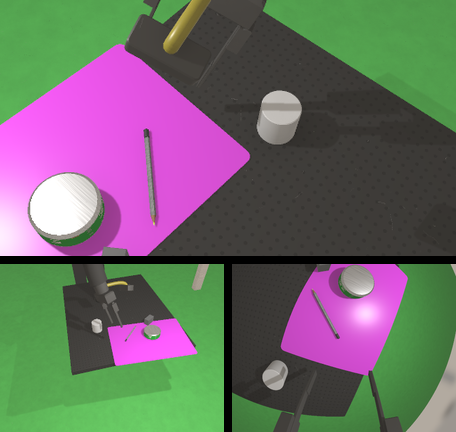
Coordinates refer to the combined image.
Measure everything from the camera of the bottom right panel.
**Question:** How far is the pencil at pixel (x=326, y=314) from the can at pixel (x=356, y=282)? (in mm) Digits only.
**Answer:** 102

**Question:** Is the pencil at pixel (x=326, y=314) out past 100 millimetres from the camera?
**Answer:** Yes.

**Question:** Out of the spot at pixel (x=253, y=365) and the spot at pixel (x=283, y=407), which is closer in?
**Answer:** spot at pixel (x=253, y=365)

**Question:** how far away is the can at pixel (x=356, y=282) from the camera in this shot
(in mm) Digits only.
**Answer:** 192

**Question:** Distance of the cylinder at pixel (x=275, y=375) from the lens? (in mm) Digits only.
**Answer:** 175

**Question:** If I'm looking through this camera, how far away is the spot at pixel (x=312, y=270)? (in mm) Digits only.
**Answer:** 188

